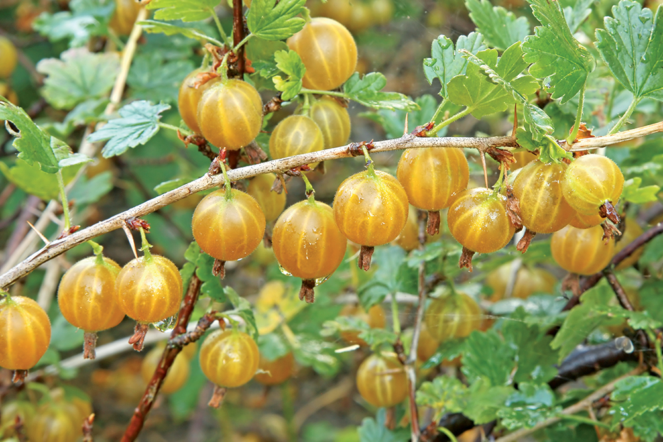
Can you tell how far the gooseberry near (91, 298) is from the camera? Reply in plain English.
The range from the camera to the gooseberry near (91, 298) is 20.5 centimeters.
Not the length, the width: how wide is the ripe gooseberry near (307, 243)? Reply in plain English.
Width-wise, the ripe gooseberry near (307, 243) comes in at 1.8 centimeters.
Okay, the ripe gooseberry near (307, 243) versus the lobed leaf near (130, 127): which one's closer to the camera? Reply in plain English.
Looking at the ripe gooseberry near (307, 243) and the lobed leaf near (130, 127), what sits nearer the lens is the ripe gooseberry.
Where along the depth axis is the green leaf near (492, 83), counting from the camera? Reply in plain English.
The green leaf near (492, 83) lies at roughly 19.2 centimeters from the camera.
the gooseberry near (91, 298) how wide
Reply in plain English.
The real-world width of the gooseberry near (91, 298) is close to 1.4 centimeters.
